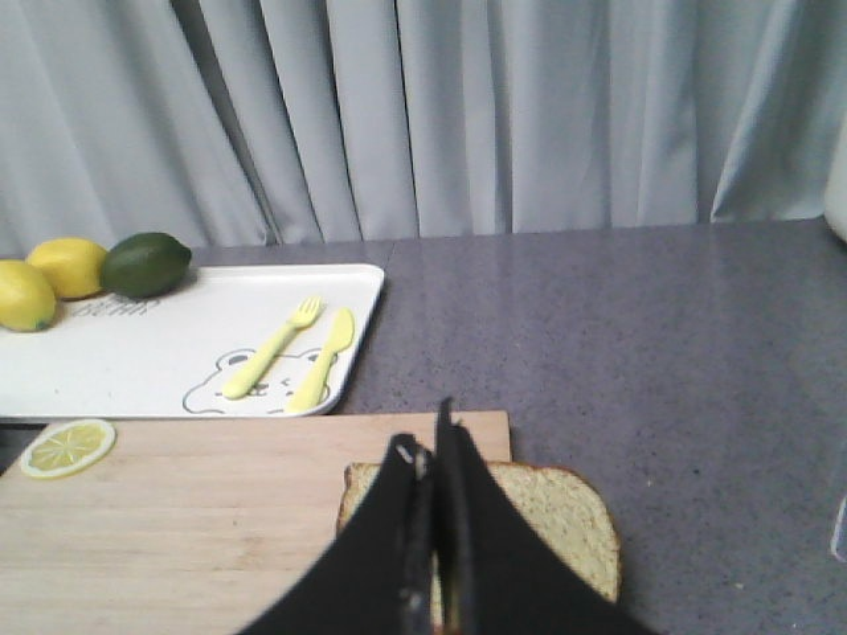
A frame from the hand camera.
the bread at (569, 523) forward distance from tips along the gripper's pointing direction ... 17.4 cm.
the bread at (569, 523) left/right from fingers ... 7.2 cm right.
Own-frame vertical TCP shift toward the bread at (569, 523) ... Down.
